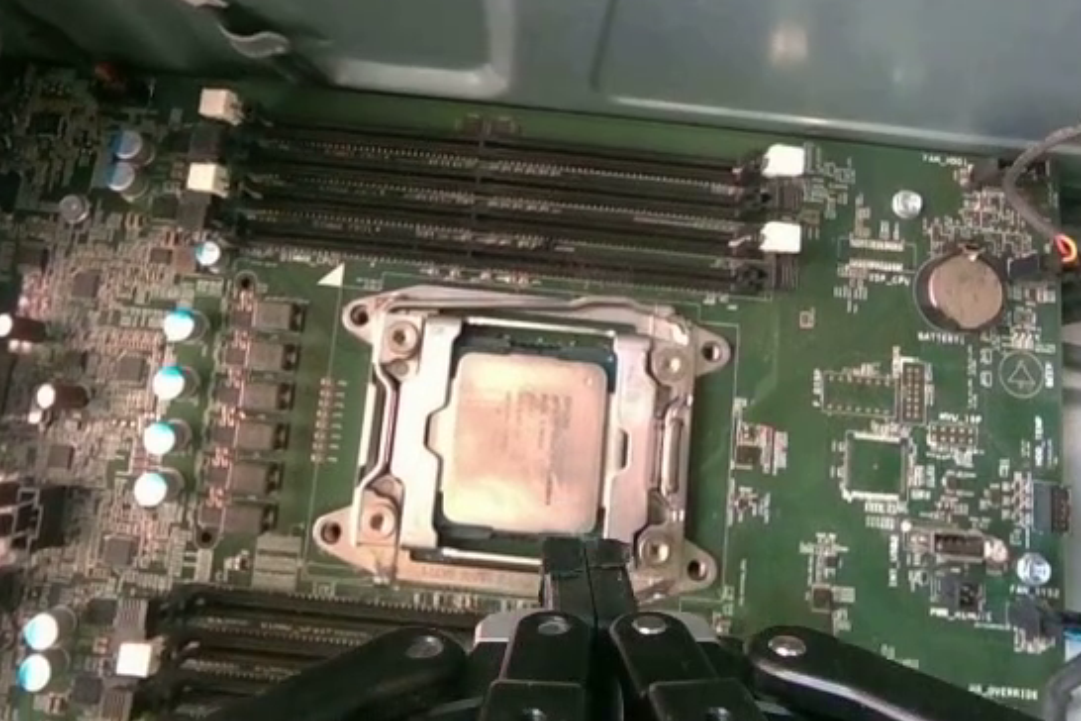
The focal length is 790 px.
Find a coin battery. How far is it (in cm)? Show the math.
Location: (955, 296)
Opposite edges: (915, 289), (1004, 289)
Size in the image = 1004 − 915 = 89 px
True size ≈ 2.3 cm
Distance from the camera = focal length × true size / size in the image = 790 × 2.3 / 89 = 20.4 cm
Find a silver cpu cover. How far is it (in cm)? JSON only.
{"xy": [416, 426], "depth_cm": 19.8}
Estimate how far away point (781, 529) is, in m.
0.202
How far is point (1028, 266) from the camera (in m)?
0.212
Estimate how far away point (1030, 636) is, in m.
0.199
